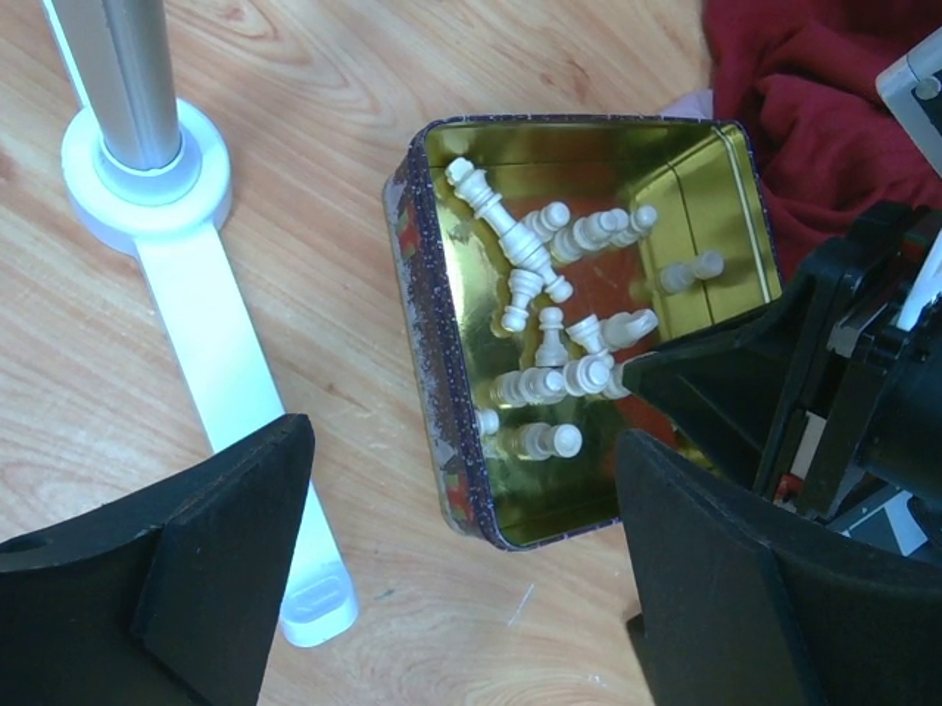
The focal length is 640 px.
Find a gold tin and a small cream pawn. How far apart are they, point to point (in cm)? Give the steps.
Gold tin: pixel (602, 162), depth ~ 32.7 cm
Small cream pawn: pixel (524, 280), depth ~ 28.9 cm
Difference across the image ~ 7.9 cm
Depth difference = 32.7 - 28.9 = 3.8 cm
Straight-line distance = sqrt(difference across the image**2 + depth difference**2) = sqrt(7.9**2 + 3.8**2) = 8.8 cm
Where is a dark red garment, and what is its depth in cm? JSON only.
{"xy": [802, 50], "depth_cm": 32.8}
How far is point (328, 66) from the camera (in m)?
0.290
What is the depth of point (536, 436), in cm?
28.2
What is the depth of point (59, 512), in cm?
22.7
